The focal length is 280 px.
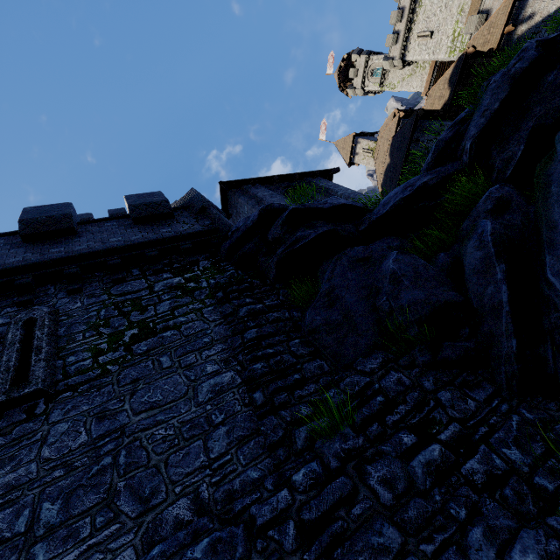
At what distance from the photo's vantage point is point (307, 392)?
15.4 feet

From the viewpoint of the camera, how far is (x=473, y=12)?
32.9 meters

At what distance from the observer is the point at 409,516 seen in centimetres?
314

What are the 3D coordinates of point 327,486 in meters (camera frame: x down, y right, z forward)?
(2.60, 0.60, 3.53)

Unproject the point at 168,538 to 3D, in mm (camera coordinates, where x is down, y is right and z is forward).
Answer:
(3039, -1311, 3291)

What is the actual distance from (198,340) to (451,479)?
15.3 ft

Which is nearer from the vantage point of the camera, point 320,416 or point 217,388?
point 320,416

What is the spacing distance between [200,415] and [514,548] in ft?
13.4

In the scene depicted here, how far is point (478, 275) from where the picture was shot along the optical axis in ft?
16.8

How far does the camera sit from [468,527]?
3.04 m

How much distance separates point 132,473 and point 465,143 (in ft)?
32.4

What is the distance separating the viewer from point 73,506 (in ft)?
11.5

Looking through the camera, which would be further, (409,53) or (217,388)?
(409,53)

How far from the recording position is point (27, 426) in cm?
430

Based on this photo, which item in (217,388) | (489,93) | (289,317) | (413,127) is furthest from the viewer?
(413,127)

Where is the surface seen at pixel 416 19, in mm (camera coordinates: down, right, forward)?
(-36258, 19073, 39000)

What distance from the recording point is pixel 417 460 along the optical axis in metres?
3.58

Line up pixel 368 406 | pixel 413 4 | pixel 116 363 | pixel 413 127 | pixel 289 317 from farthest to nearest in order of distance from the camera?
1. pixel 413 4
2. pixel 413 127
3. pixel 289 317
4. pixel 116 363
5. pixel 368 406

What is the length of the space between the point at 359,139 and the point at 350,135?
1482mm

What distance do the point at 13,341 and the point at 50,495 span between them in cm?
335

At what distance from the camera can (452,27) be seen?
35.7 metres

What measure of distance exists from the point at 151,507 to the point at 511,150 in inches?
392

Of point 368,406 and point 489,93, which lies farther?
point 489,93
